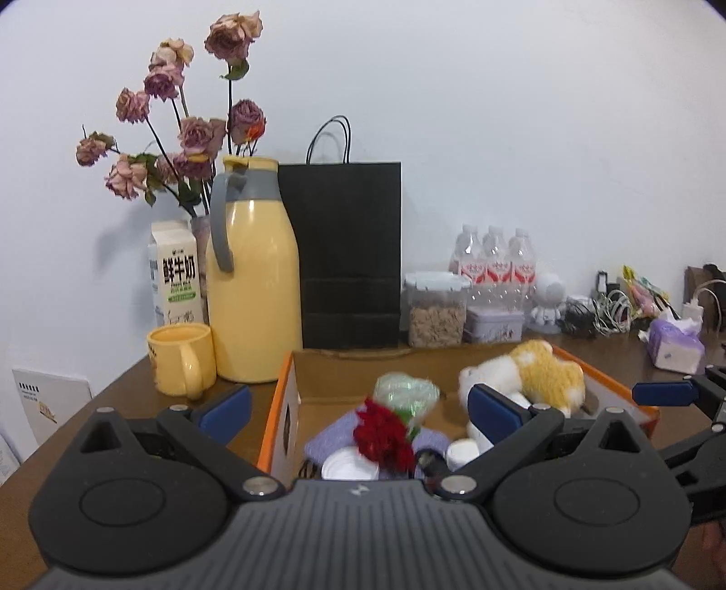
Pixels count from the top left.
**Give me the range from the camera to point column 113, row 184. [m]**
Approximately 0.380 meters

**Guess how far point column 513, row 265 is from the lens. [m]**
Approximately 0.658 meters

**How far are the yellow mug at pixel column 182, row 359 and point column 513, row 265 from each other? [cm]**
Approximately 62.8 centimeters

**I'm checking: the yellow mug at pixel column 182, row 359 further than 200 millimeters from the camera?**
Yes

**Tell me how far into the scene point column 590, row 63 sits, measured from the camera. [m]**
Approximately 0.588 meters

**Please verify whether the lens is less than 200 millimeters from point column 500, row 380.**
No

